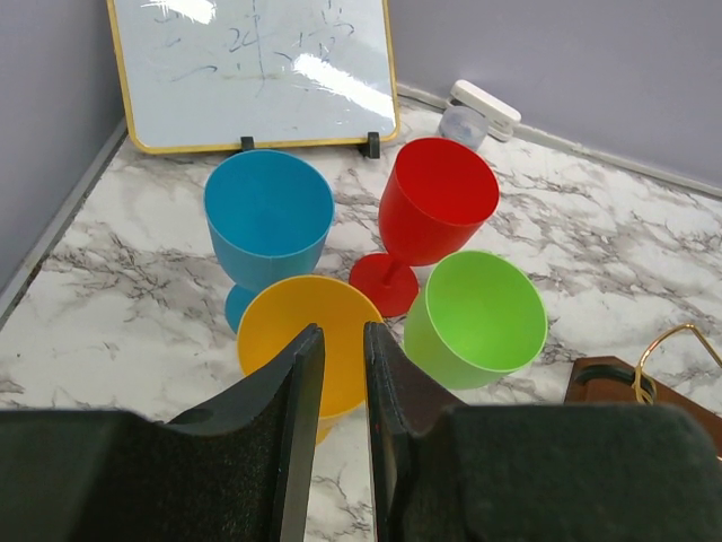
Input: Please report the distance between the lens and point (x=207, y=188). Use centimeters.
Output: 27.5 centimeters
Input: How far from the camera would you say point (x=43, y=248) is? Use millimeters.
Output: 403 millimeters
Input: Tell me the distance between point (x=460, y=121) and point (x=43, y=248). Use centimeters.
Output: 46.1 centimeters
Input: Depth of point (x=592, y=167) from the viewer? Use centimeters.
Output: 64.2 centimeters
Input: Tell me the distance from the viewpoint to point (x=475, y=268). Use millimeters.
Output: 304 millimeters
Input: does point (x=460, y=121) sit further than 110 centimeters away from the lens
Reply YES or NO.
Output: NO
